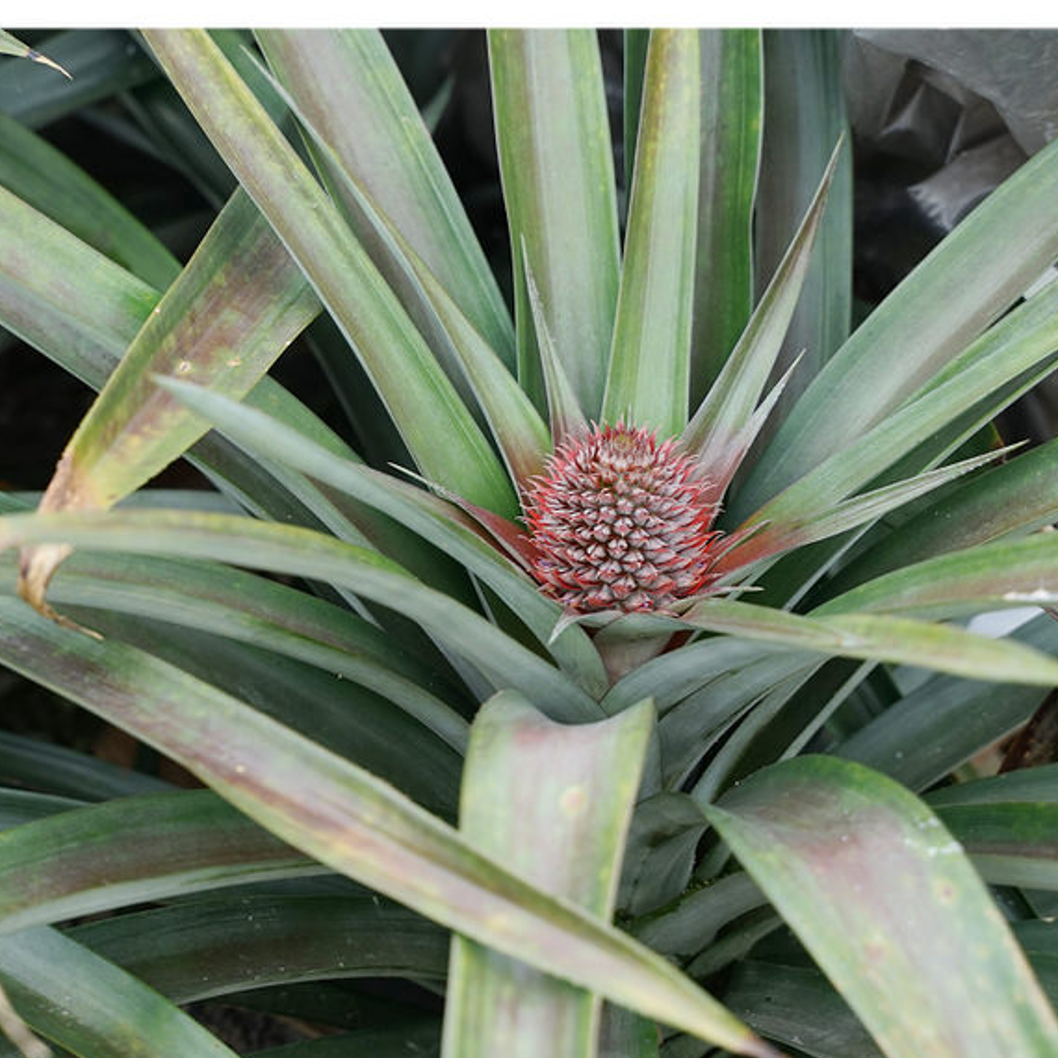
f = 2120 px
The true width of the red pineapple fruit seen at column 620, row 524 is 7.2 centimeters.
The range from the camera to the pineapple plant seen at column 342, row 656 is 79.2 centimeters.
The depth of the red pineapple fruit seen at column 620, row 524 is 76.9 centimeters.
